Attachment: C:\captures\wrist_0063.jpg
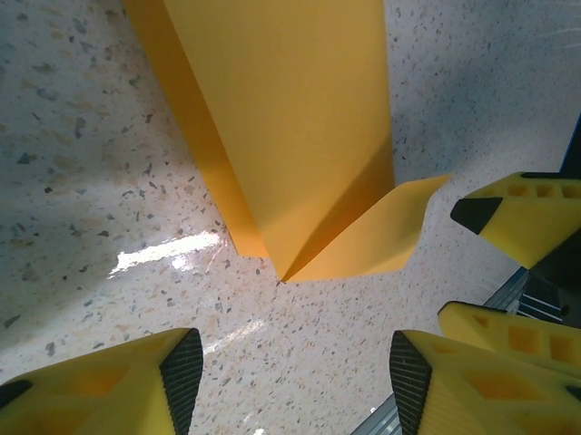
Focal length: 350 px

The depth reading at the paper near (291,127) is 115 millimeters.
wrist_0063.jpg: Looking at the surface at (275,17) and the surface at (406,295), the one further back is the surface at (406,295).
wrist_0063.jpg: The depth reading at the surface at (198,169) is 112 millimeters.
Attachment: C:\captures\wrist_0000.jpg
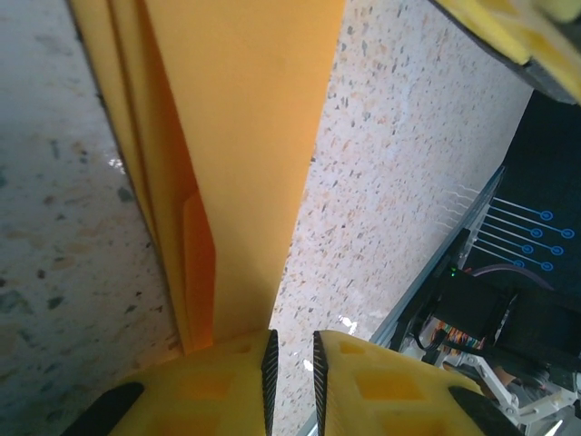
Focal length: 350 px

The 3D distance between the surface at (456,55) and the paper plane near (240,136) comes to 138 millimeters.
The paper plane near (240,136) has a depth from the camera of 64 millimeters.
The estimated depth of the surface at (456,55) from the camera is 157 millimeters.
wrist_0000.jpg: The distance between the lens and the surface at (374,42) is 97 millimeters.
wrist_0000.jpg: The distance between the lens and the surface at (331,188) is 112 millimeters.
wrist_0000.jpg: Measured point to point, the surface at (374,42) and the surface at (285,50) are 45 millimeters apart.
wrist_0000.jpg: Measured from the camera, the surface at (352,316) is 196 millimeters away.
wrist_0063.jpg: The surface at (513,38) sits 250 millimeters from the camera.
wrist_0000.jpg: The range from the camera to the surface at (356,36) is 89 millimeters.
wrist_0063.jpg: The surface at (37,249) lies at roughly 88 millimeters from the camera.
